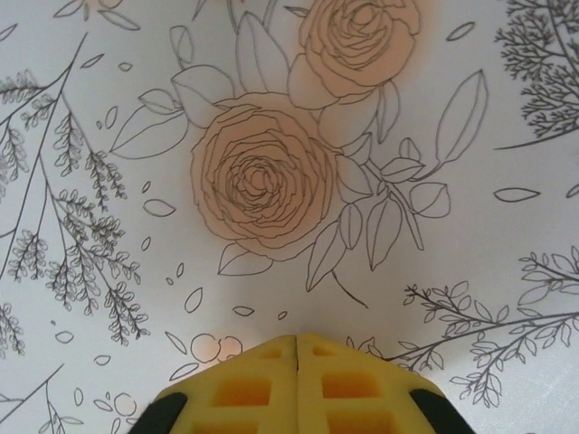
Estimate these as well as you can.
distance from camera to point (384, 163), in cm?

8.3 cm, roughly.

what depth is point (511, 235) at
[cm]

7.9 cm.

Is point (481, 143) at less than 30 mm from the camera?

No

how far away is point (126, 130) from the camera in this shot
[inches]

That's 3.8 in.

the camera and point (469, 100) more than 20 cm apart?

No

